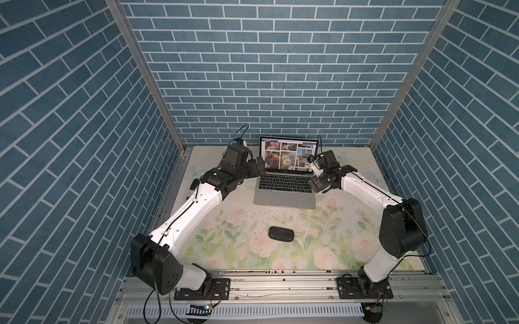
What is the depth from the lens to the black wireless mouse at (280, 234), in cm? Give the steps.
Edges: (268, 232), (293, 235)
Actual span ≈ 11.2 cm
Span in pixels = √((293 - 268)² + (235 - 232)²) = 25 px
Focal length ≈ 200 px
Distance from the camera = focal length × actual span / span in pixels = 200 × 11.2 / 25 = 89.6 cm
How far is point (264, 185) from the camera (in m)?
1.047
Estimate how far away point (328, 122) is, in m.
1.125
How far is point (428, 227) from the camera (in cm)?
83.2
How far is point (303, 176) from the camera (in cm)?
108.2
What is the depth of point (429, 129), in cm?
82.6
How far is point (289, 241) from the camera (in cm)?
85.8
